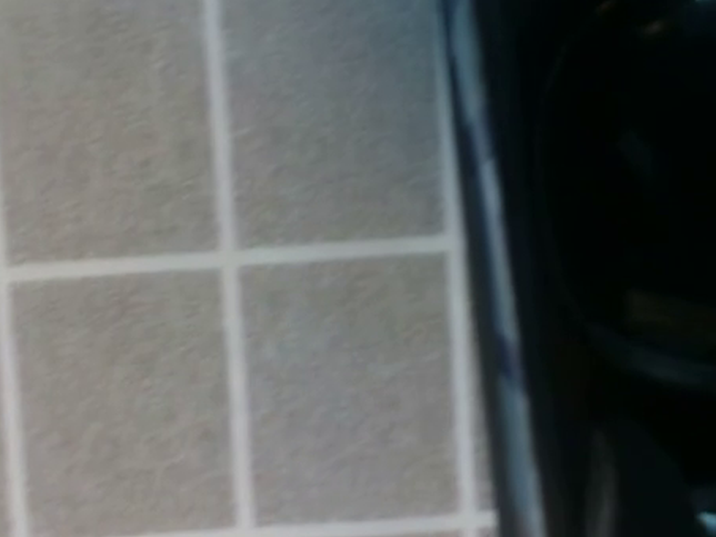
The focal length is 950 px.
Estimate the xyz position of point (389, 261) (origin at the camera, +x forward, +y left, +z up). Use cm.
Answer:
(16.7, -0.6, 0.1)

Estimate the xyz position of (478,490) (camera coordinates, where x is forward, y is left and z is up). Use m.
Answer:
(0.167, -0.021, -0.039)

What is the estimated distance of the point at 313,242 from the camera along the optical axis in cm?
16.8

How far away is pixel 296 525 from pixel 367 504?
13mm

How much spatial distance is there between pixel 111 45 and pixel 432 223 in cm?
6.3

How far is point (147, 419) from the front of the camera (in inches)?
6.66

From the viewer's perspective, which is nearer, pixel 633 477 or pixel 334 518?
pixel 633 477

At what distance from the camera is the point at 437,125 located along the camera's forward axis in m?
0.166

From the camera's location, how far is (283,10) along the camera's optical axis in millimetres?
167

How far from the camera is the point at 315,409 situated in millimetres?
168

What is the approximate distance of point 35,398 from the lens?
0.556 ft

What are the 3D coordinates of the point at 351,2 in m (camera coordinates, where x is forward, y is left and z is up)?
(0.167, 0.001, 0.046)

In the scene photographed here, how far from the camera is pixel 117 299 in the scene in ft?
0.554

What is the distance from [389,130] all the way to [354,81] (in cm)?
1.0

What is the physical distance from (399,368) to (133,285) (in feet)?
0.161

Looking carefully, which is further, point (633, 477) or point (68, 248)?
point (68, 248)

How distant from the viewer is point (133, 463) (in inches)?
6.67

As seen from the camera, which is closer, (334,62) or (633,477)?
(633,477)

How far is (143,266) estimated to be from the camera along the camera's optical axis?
16.9 centimetres

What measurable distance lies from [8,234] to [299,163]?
2.05 inches
